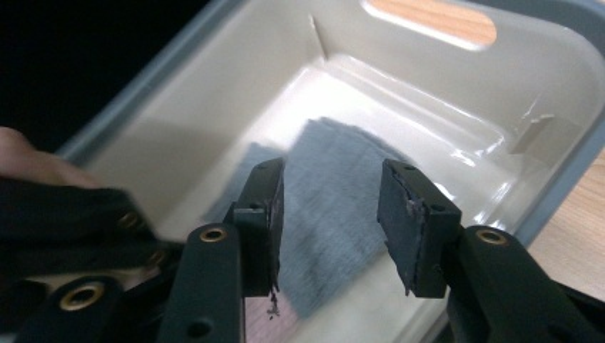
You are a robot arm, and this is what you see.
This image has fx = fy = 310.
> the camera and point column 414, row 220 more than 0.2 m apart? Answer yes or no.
no
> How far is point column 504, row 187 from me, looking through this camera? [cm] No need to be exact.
18 cm
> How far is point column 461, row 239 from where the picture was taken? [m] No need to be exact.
0.07 m
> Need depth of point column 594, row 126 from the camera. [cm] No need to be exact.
10 cm
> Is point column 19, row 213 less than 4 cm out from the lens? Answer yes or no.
no
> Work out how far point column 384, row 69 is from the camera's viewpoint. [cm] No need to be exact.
23 cm
